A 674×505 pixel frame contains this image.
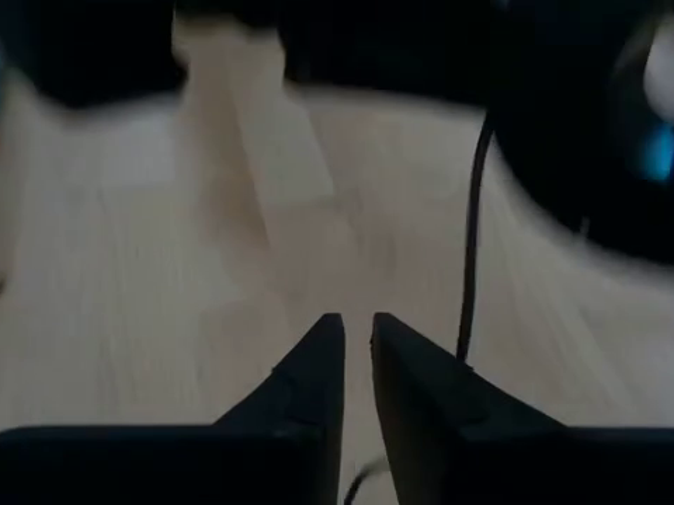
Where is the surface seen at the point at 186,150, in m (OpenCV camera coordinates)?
(-0.091, -0.061, 0.270)

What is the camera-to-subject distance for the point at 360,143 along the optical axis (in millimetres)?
275

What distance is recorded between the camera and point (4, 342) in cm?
20.0

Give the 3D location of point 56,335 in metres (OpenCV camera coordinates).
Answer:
(-0.129, 0.038, 0.203)

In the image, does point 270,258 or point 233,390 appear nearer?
point 233,390

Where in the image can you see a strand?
(472, 239)

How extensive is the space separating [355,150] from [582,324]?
14.9 centimetres

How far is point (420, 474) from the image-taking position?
0.240ft

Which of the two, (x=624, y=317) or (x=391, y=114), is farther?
(x=391, y=114)

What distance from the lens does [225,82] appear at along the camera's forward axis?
0.308 metres

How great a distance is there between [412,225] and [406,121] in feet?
0.266

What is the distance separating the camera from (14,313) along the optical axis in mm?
209

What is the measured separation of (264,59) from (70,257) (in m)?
0.189

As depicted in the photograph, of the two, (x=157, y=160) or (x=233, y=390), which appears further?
(x=157, y=160)

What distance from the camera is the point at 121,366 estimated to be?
19.6 centimetres

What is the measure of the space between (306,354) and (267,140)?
216 millimetres

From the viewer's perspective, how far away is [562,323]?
0.211 meters

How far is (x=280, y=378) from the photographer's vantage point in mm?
71
